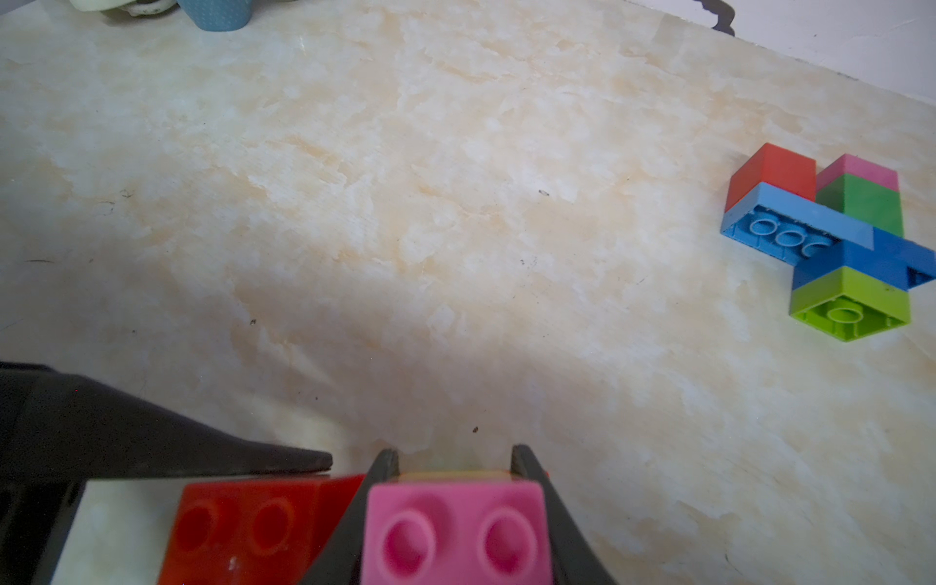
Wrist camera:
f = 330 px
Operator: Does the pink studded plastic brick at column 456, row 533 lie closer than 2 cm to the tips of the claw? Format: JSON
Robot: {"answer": false}
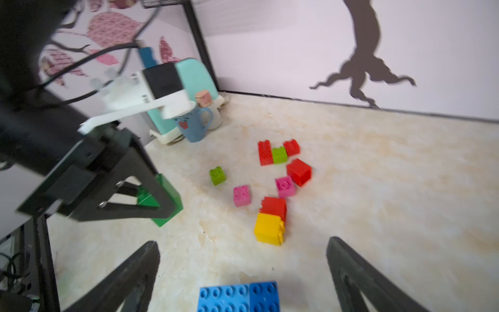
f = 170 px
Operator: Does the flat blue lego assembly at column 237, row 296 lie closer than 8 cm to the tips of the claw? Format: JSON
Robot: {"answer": false}
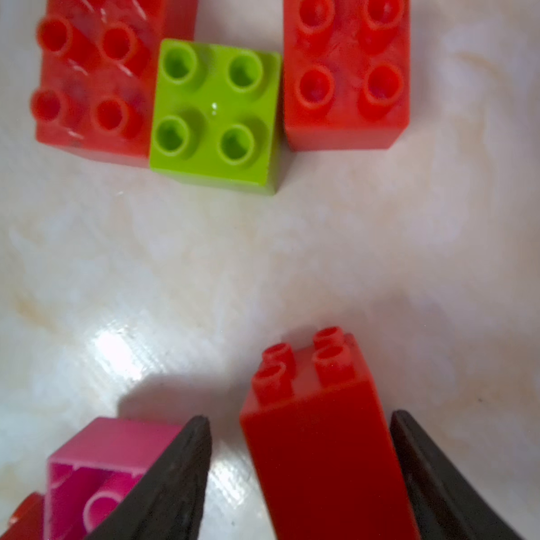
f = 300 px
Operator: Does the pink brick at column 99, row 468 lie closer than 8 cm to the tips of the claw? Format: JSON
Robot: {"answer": true}
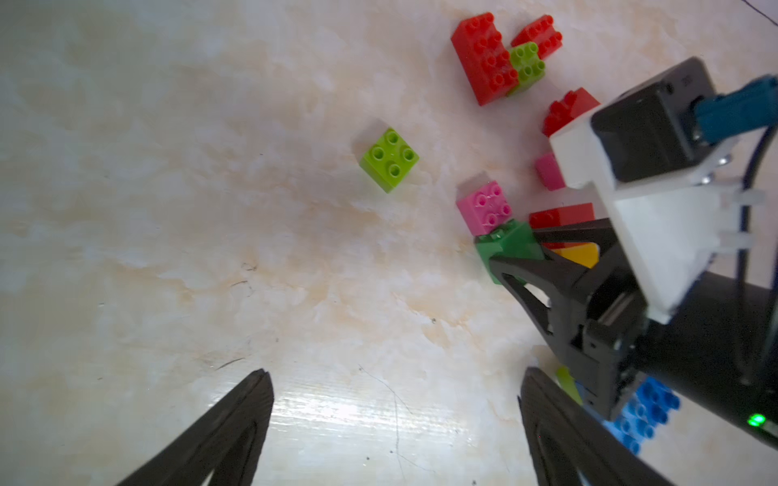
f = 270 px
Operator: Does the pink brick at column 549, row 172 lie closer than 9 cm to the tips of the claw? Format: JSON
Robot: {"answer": false}
